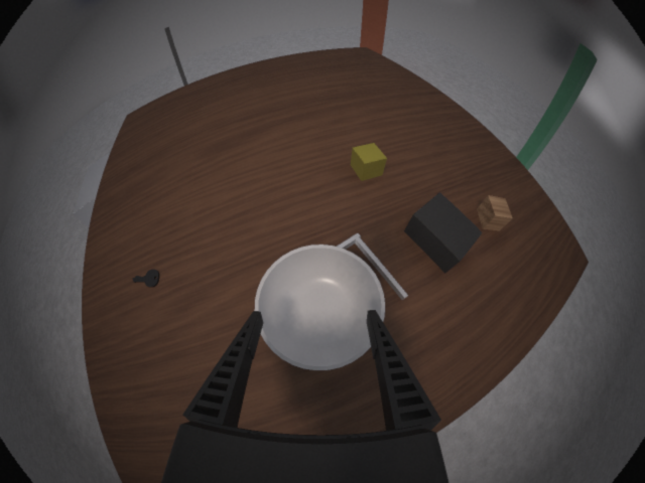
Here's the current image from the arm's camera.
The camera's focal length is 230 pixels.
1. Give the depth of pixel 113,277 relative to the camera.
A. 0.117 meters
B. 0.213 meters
B
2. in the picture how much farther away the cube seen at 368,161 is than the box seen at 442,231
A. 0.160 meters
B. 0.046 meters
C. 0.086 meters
B
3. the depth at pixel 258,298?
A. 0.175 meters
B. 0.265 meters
A
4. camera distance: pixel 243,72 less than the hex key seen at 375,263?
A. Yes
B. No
B
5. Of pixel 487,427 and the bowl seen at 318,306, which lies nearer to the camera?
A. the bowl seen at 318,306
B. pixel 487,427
A
